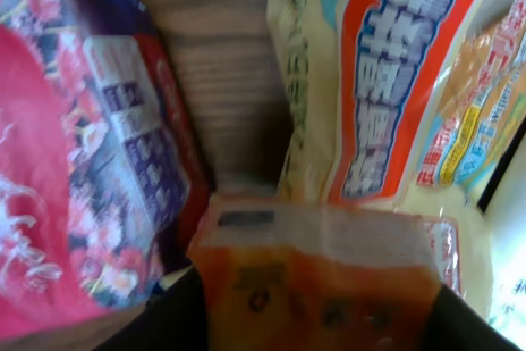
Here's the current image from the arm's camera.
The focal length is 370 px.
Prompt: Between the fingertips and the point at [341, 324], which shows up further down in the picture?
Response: The point at [341, 324]

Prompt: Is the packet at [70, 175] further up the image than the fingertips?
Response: Yes

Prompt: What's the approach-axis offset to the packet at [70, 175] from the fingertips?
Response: 3.6 cm

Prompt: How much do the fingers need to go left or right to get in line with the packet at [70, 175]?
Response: Left: 7.8 cm

